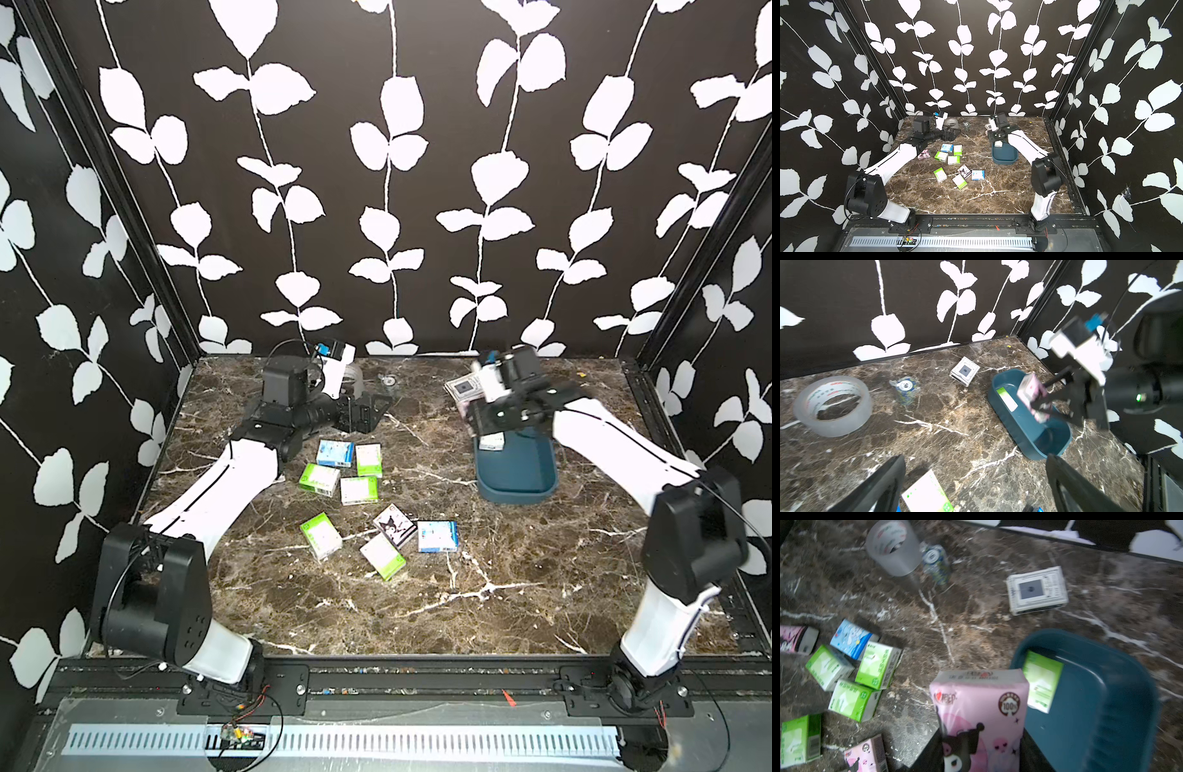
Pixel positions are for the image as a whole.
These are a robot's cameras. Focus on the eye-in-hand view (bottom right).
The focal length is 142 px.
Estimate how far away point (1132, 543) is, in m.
0.267
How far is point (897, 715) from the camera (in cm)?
26.2
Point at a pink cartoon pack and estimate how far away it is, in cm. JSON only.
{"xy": [979, 716], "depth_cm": 7.1}
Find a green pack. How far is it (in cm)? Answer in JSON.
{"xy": [1042, 681], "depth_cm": 20.4}
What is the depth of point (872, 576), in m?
0.329
